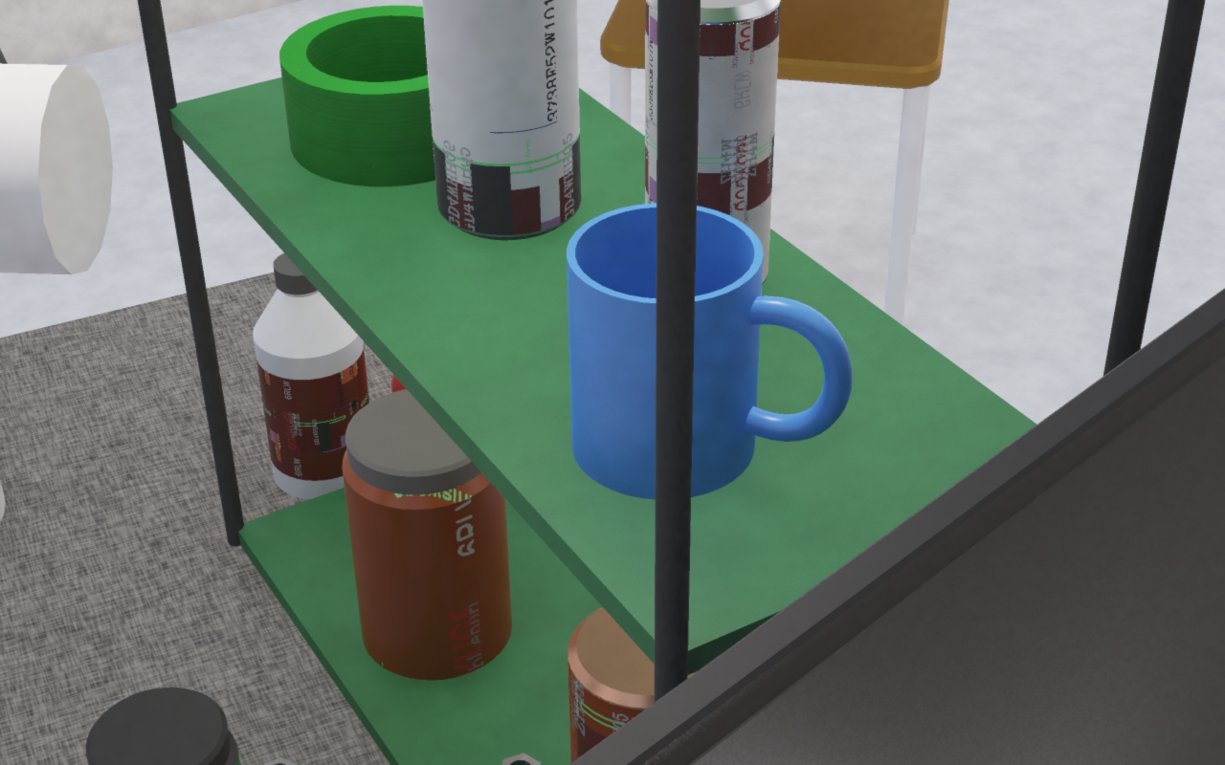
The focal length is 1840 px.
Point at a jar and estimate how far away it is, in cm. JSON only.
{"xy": [424, 544], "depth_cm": 92.4}
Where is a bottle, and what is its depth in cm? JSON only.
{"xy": [307, 383], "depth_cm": 108.3}
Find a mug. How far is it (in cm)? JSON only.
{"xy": [721, 352], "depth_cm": 63.8}
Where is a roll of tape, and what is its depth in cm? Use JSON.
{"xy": [361, 113], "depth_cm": 84.3}
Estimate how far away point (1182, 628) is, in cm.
44.4
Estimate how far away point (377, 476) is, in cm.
90.9
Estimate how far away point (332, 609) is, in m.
1.033
